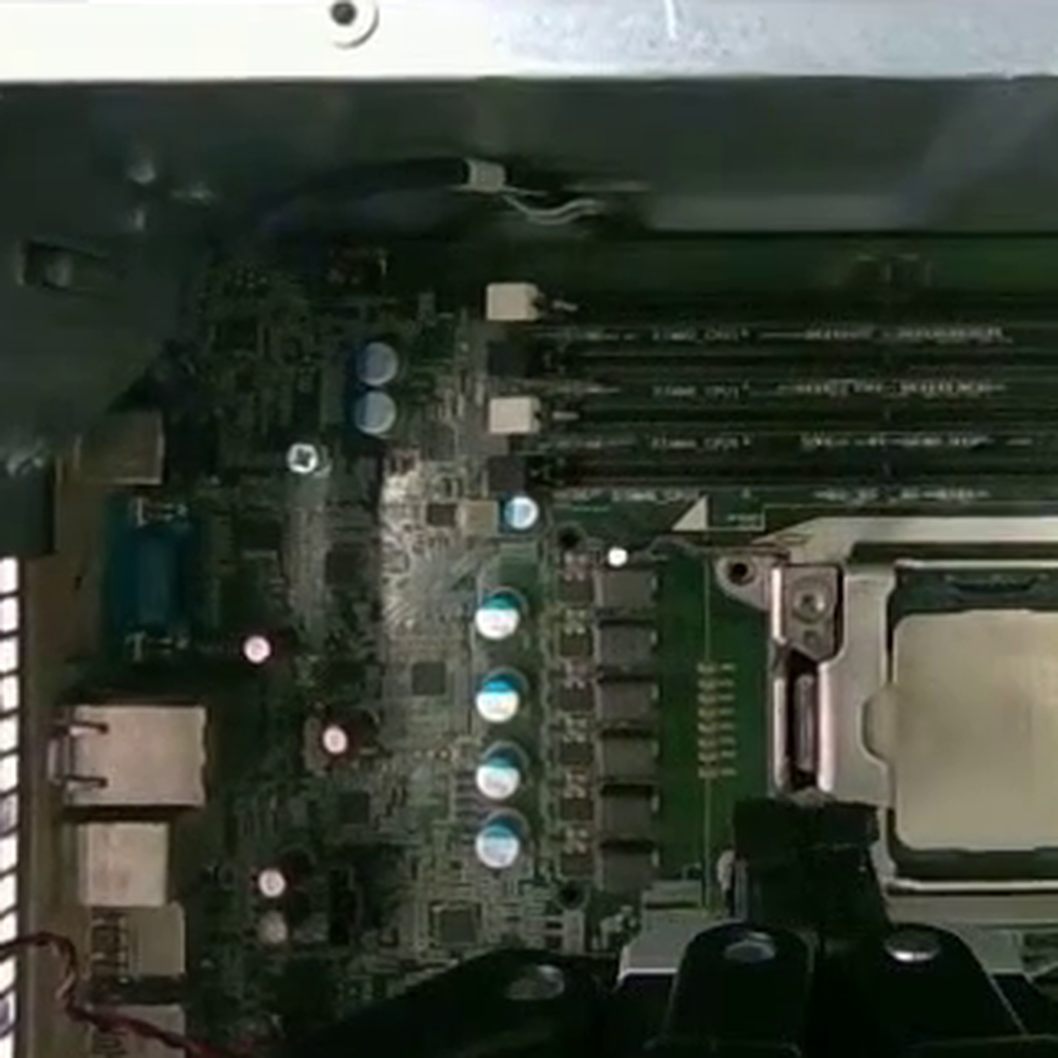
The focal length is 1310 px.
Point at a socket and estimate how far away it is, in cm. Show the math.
Position in the image: (1000, 852)
Edges: (1004, 518), (1009, 923)
Size in the image = √((1009 − 1004)² + (923 − 518)²) = 405 px
Real size ≈ 7.4 cm
Depth = focal length × real size / size in the image = 1310 × 7.4 / 405 = 23.9 cm
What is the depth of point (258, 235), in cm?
23.2
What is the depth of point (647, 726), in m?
0.243
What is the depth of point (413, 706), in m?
0.244
